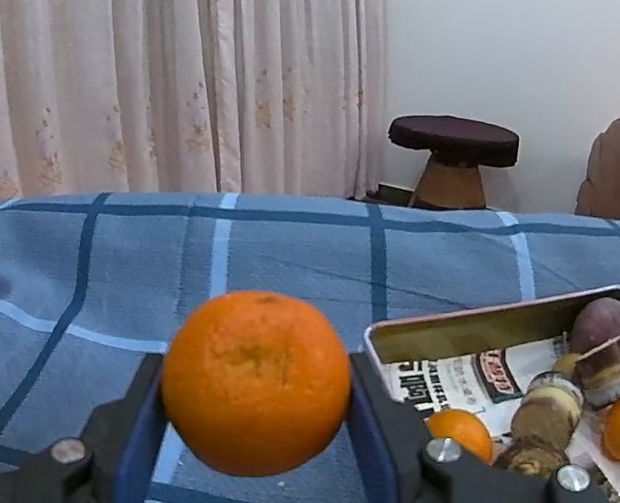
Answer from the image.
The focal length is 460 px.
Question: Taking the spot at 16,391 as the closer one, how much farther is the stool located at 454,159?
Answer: about 1729 millimetres

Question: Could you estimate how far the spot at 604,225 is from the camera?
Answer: about 312 millimetres

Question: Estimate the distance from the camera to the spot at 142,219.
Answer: about 312 millimetres

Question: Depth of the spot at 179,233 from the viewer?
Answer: about 306 millimetres

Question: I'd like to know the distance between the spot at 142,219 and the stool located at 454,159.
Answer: about 1846 millimetres

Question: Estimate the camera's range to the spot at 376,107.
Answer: about 2369 millimetres

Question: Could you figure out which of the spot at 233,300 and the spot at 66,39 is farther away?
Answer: the spot at 66,39

